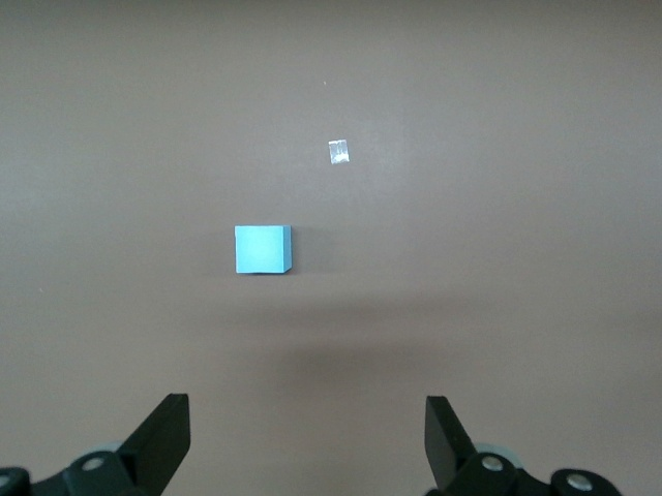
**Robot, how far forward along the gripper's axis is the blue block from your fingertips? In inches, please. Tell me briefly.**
The blue block: 13.2 inches.

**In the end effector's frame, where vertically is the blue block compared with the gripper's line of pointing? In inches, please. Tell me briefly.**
A correction of 1.6 inches up.

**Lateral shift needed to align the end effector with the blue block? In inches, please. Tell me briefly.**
Probably 3.1 inches left.

